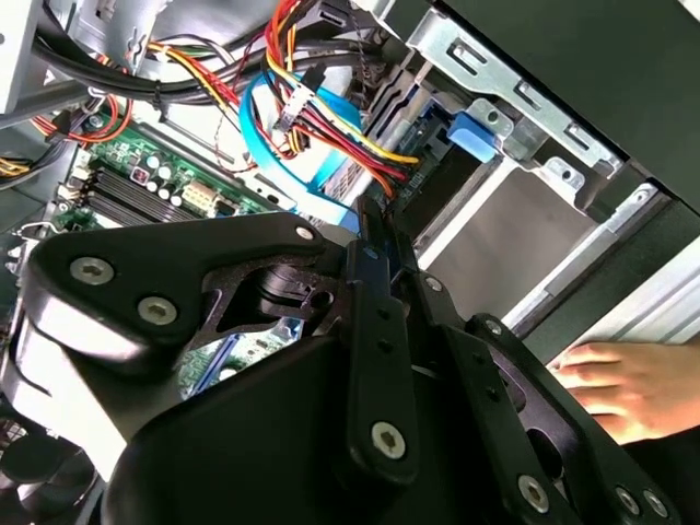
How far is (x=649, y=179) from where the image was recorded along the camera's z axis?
0.472 ft

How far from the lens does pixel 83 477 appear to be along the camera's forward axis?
317 millimetres

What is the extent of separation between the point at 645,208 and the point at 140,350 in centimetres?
16.1

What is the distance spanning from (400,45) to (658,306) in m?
0.322

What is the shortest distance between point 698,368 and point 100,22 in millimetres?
519

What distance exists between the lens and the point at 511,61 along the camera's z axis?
0.411 feet

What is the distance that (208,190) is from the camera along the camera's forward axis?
0.300m

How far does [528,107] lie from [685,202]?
64mm

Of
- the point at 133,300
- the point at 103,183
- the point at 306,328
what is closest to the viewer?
the point at 133,300

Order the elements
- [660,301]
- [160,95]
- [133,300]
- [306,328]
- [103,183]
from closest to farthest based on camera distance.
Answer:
[133,300] → [306,328] → [160,95] → [103,183] → [660,301]

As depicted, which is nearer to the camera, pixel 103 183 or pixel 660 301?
pixel 103 183

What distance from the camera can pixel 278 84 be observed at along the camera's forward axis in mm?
143

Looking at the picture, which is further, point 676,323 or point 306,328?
point 676,323

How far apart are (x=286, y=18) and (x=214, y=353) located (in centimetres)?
29.5

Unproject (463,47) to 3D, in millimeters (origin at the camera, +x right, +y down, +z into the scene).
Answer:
(33, -61, 124)

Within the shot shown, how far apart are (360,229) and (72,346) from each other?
0.090 m

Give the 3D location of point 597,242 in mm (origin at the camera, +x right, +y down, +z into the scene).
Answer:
(90, -7, 156)

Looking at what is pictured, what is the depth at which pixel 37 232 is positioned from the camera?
0.301 metres

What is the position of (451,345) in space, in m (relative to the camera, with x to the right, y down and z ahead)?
(0.023, 0.019, 0.096)

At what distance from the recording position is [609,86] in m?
0.125

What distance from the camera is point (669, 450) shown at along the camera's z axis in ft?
1.483

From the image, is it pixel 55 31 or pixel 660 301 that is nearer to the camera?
pixel 55 31

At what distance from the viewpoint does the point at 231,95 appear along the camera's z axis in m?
0.216
